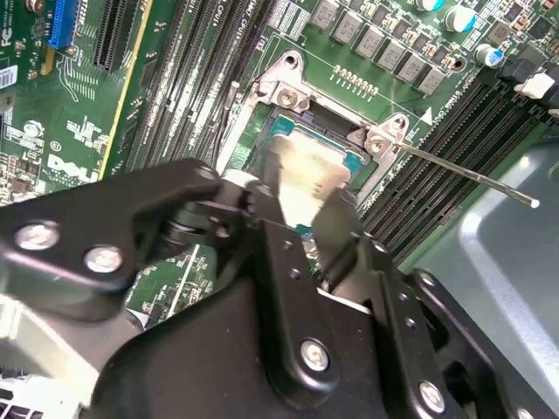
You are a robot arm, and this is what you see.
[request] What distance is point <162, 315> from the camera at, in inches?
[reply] 9.2 in.
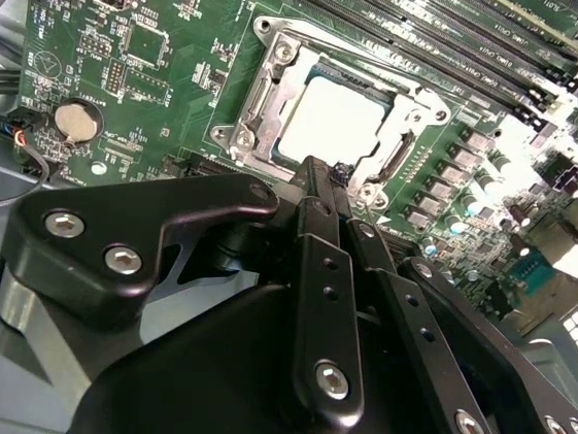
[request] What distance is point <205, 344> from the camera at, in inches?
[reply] 2.7 in.
